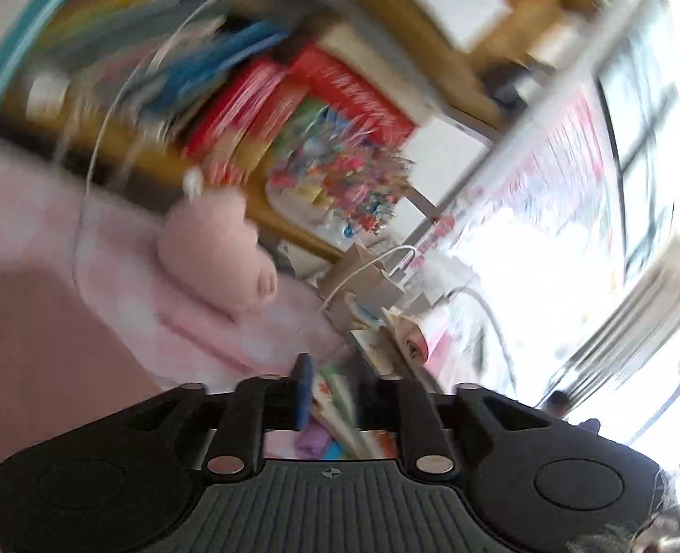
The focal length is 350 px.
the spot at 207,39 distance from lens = 0.298 m
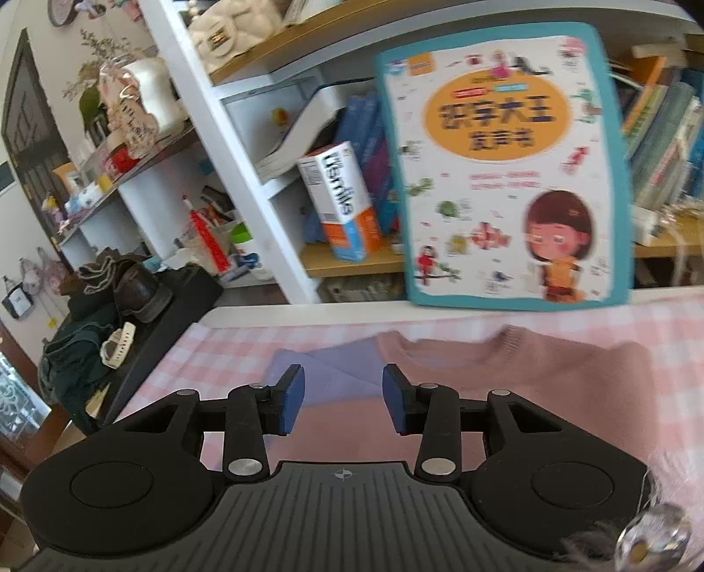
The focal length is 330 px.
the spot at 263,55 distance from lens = 0.276 m
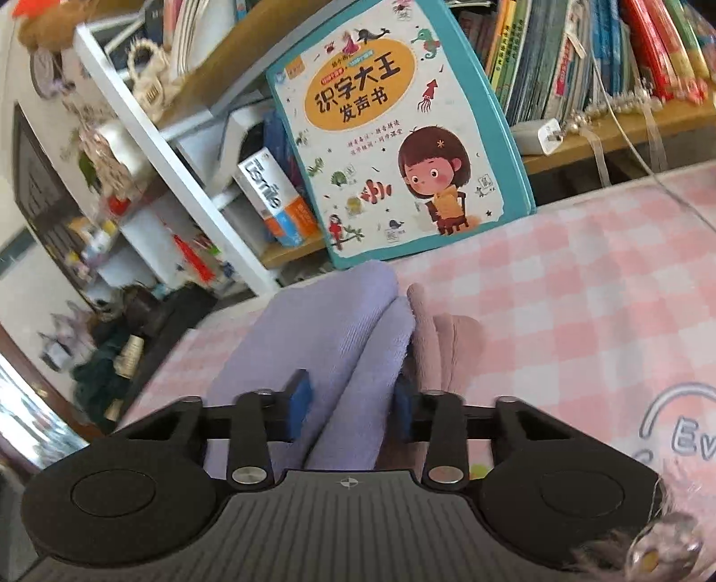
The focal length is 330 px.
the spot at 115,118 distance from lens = 0.438 m
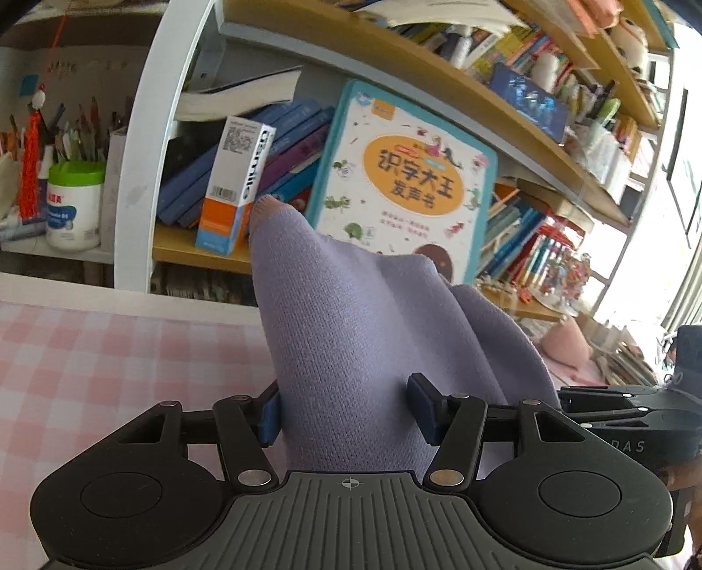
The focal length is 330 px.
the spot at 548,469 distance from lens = 0.057 m
